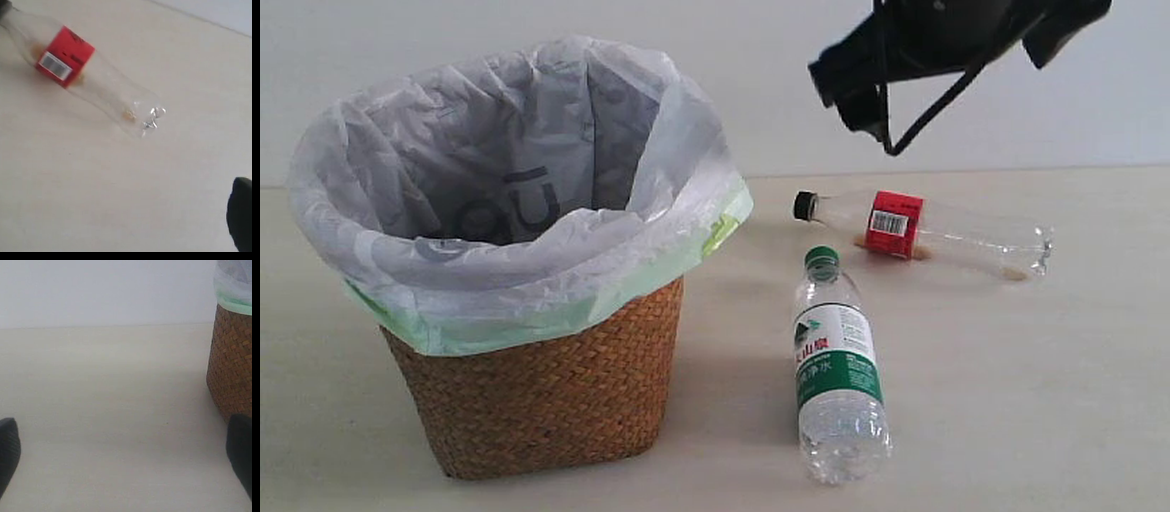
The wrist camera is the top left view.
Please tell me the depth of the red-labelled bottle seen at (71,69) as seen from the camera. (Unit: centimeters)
That's 34.1 centimetres.

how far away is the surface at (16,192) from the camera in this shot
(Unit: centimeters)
33.8 centimetres from the camera.

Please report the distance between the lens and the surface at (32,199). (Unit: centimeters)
34.4 centimetres.

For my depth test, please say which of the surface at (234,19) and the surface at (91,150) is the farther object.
The surface at (234,19) sits farther back.

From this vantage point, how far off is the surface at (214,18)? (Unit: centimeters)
About 51.6 centimetres.

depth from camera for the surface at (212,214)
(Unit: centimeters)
The surface at (212,214) sits about 45.2 centimetres away.

